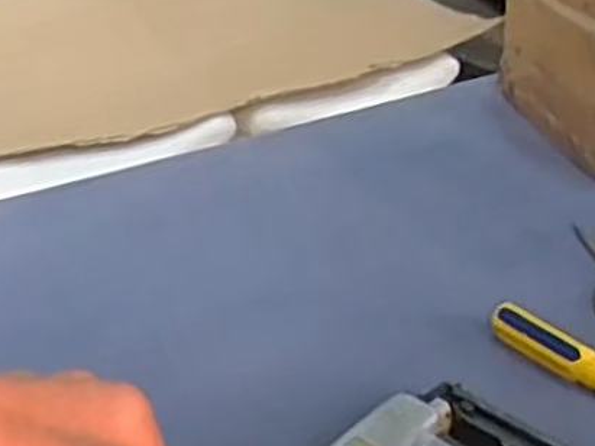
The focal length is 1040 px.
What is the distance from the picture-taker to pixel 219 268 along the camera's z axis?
92.4 centimetres

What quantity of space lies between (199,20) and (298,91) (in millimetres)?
624

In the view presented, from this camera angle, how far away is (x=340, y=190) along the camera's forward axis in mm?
1016

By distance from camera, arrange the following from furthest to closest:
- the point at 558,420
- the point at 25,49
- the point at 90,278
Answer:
the point at 25,49
the point at 90,278
the point at 558,420

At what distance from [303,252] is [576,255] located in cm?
24.4

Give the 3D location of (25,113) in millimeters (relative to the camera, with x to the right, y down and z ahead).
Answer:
(-457, -184, 1819)

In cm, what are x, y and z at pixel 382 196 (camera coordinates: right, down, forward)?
(8.3, -2.6, 101.1)

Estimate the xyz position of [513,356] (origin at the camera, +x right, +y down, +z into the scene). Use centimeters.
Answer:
(16.5, 10.3, 78.9)

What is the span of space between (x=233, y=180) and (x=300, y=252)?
146 millimetres

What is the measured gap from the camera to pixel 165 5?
2422 mm

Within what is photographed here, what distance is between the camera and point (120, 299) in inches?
35.78

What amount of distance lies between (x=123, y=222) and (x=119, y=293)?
4.34 inches

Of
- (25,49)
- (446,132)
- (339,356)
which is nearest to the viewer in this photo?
(339,356)

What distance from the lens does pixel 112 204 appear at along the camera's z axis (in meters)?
1.04

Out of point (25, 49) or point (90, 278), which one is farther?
point (25, 49)

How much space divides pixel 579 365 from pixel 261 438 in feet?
0.78

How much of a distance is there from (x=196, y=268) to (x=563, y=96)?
42.2 cm

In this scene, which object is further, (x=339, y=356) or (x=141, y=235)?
(x=141, y=235)

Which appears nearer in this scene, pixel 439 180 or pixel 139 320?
pixel 139 320

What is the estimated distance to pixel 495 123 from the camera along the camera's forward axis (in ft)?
3.83

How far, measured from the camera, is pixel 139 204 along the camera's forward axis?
40.45 inches

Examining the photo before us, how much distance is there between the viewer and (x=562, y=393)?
756 millimetres

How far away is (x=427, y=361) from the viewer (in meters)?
0.82
